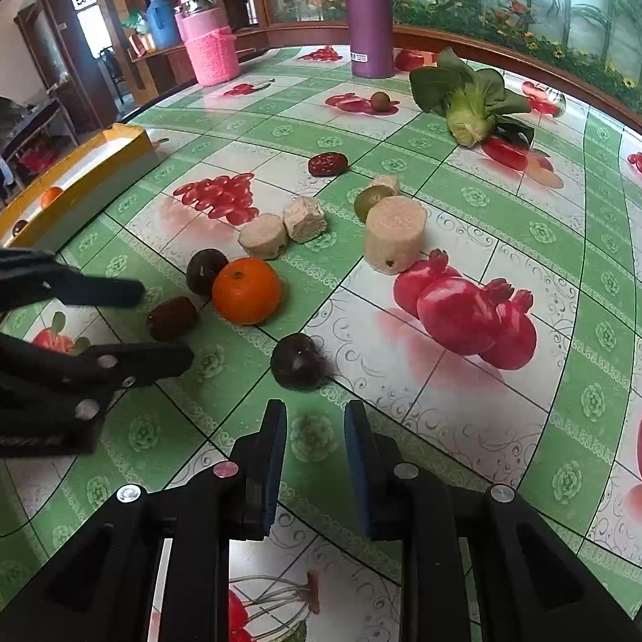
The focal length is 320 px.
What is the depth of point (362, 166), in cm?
22.6
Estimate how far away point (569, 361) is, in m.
0.134
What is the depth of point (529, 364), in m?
0.138
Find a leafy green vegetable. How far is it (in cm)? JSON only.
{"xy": [474, 99], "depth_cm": 21.2}
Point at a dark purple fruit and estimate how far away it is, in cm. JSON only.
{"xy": [205, 266], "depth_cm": 16.8}
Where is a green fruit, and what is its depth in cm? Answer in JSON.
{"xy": [372, 194], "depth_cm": 18.0}
